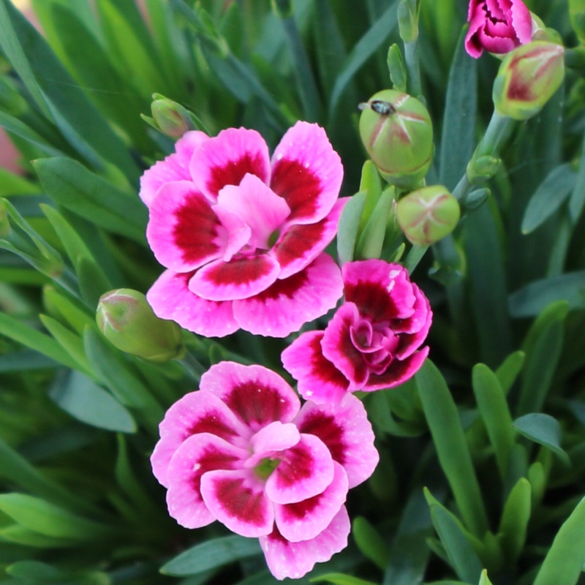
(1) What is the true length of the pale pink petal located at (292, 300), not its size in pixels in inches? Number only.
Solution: 0.8
